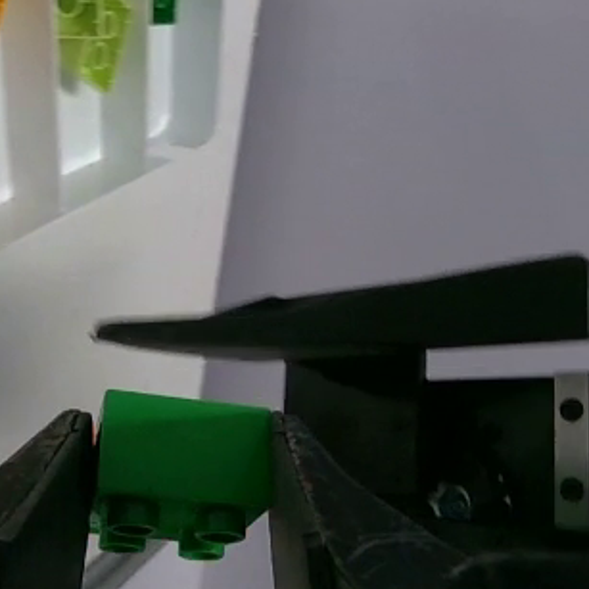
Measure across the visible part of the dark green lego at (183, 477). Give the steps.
Actual size ≈ 2.9 cm
Opposite edges: (178, 542), (191, 399)
Size in pixels = √((191 - 178)² + (542 - 399)²) = 144 px
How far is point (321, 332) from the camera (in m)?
0.192
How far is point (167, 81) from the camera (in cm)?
48.4
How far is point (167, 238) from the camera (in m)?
0.551
